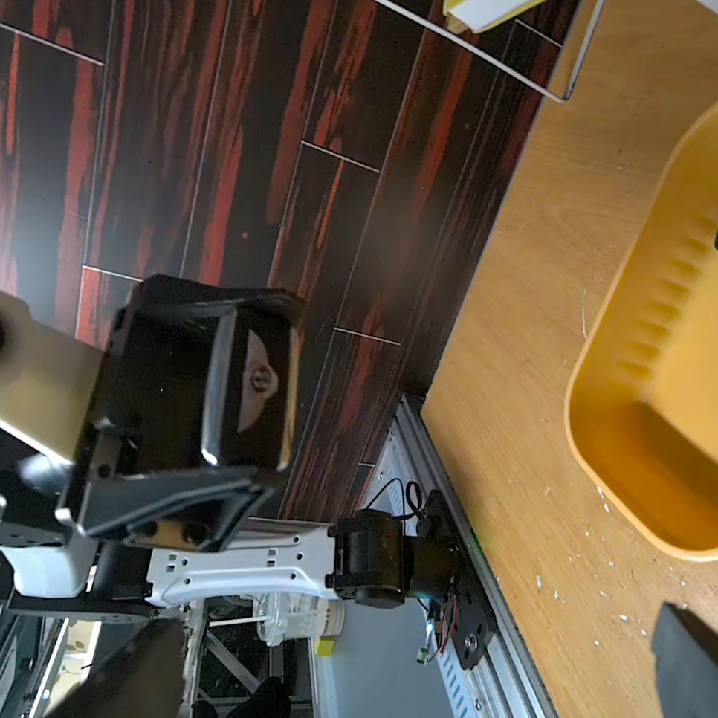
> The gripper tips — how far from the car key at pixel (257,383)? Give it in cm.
Approximately 12.6 centimeters.
